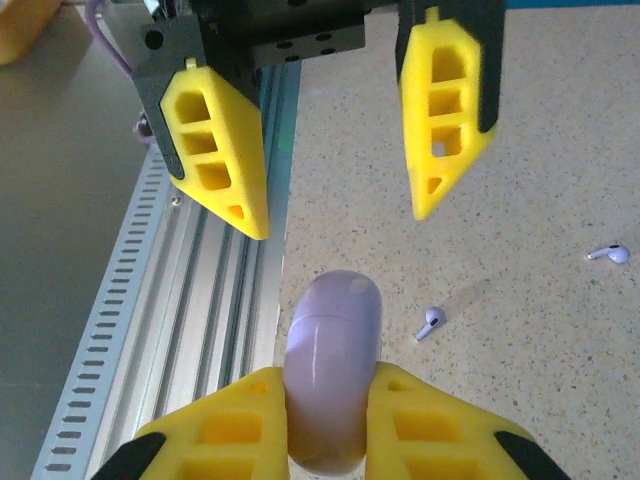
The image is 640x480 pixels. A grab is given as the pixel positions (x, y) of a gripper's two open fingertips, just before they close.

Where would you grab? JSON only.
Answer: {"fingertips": [[411, 306], [442, 341]]}

